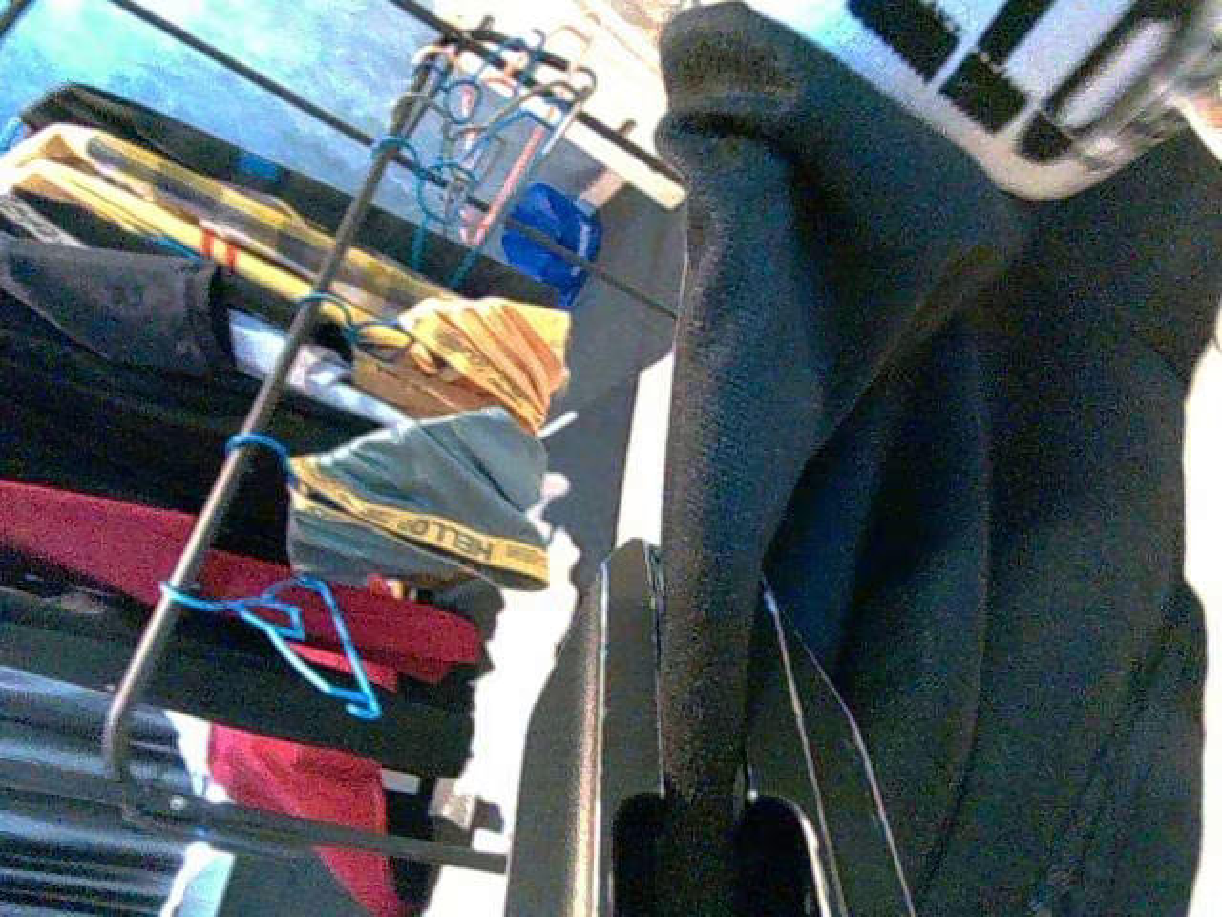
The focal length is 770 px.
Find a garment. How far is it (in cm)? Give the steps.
Pixel: (422, 505)
Edge pixels: (293, 498), (537, 498)
Span in pixels = 537 - 293 = 244 px
Actual span ≈ 24.5 cm
Distance = focal length × actual span / span in pixels = 770 × 24.5 / 244 = 77.3 cm
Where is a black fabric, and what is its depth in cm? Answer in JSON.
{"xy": [930, 367], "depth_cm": 11.1}
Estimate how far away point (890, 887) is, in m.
0.06
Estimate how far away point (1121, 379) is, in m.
0.12
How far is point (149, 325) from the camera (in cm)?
77.8
